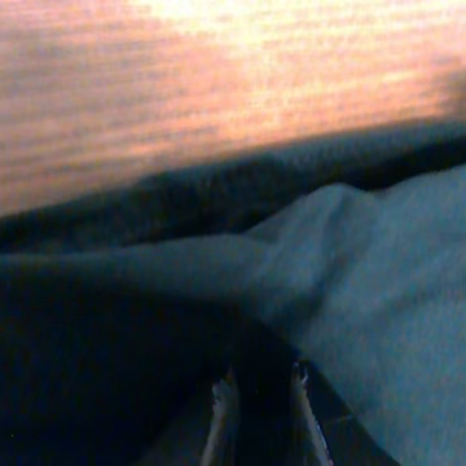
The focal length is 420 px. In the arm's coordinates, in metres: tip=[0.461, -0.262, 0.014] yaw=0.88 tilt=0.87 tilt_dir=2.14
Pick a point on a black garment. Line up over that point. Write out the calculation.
Black garment: at (438, 258)
Going straight down, the gripper lands at: (260, 382)
Offset right in the image ≈ 0.065 m
Offset up in the image ≈ 0.039 m
Image right, in the arm's axes = (cos(yaw), sin(yaw)) = (cos(0.88), sin(0.88)) = (0.637, 0.771)
Image up, in the arm's axes = (-sin(yaw), cos(yaw)) = (-0.771, 0.637)
Move = offset right · image right + offset up · image up = 0.065 · (0.637, 0.771) + 0.039 · (-0.771, 0.637) = (0.011, 0.075) m
New position = tip + move = (0.461, -0.262) + (0.011, 0.075) = (0.472, -0.187) m
Distance to move = √(0.011² + 0.075²) = 0.076 m
Lined up to begin with (within 0.02 m)? 0.076 ≥ 0.02, so no
